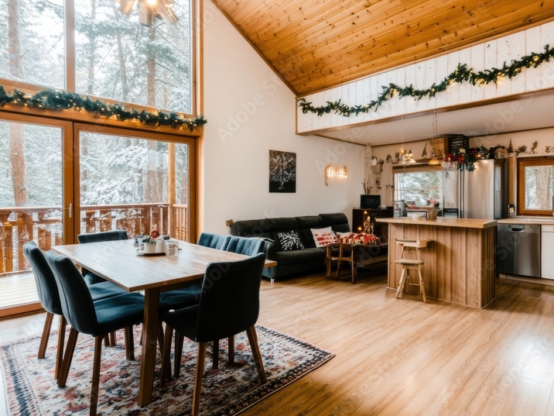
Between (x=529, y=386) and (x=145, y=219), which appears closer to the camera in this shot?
(x=529, y=386)

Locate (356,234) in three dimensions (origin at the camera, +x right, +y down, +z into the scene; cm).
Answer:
(130, 43, 524)

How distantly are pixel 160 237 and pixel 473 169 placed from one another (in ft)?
16.4

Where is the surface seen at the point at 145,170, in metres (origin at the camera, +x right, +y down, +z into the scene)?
(-1.79, -0.51, 4.77)

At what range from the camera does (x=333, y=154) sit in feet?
23.2

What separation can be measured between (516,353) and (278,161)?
4510 mm

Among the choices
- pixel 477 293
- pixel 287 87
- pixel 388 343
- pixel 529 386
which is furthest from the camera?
pixel 287 87

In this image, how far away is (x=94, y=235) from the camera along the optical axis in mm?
3668

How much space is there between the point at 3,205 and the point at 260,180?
3.35 meters

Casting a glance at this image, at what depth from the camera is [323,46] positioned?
500 cm

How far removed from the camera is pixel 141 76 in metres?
4.64

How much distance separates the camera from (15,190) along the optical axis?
391 centimetres

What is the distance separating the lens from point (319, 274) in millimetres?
5518

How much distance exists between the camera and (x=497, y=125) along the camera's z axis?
503 centimetres

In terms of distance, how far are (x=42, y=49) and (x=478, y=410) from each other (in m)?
5.27

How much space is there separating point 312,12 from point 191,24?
71.4 inches

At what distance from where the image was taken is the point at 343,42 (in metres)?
4.79

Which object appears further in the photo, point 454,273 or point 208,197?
point 208,197

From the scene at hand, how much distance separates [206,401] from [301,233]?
13.4 ft

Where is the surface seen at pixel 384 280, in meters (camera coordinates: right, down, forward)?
(1.70, 1.15, 5.06)

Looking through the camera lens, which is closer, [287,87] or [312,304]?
[312,304]

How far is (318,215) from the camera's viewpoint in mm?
6612

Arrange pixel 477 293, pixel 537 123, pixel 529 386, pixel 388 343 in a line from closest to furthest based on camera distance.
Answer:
pixel 529 386 → pixel 388 343 → pixel 477 293 → pixel 537 123
